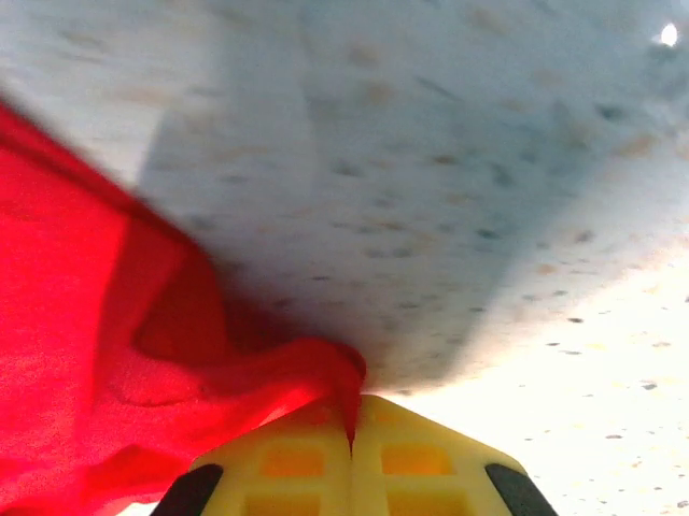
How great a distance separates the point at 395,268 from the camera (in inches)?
2.72

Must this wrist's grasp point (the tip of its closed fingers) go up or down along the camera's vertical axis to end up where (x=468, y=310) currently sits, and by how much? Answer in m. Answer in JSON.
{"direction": "up", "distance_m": 0.026}

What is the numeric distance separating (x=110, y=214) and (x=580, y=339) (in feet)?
0.275

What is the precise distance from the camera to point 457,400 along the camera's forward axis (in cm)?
9.3

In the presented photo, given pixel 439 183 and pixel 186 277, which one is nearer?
pixel 439 183

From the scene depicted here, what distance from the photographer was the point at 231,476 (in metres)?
0.061

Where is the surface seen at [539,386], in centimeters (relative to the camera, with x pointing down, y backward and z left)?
(2.5, -8.4, -3.9)

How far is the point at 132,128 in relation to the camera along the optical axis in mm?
60

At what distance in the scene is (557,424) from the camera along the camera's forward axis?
92mm

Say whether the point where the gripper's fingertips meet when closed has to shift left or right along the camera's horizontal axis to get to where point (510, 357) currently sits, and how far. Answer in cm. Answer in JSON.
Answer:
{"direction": "right", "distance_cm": 3.0}

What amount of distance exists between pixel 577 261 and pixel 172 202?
0.063m

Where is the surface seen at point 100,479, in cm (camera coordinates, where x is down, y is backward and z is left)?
(6.6, -12.6, 7.4)

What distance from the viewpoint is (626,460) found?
9.7cm

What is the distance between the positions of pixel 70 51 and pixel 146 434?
0.269 ft

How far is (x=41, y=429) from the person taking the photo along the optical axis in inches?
4.26

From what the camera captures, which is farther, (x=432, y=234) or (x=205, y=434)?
(x=205, y=434)

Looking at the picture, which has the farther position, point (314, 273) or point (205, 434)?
point (205, 434)

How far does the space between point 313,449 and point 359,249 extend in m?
0.034

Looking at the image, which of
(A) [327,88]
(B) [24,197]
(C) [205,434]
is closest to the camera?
(A) [327,88]

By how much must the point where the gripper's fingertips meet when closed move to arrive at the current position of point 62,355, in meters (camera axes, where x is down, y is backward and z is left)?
(-0.014, 0.000, 0.065)

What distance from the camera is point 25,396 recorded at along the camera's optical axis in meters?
0.101

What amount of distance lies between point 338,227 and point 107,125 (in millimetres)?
37

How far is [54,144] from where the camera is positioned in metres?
0.065

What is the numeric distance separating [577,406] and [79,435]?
4.75 inches

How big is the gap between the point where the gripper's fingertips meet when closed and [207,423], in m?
0.032

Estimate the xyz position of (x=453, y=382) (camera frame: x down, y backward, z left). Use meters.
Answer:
(0.025, -0.088, -0.023)

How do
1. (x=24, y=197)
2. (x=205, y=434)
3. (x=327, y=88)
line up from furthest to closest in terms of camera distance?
(x=205, y=434), (x=24, y=197), (x=327, y=88)
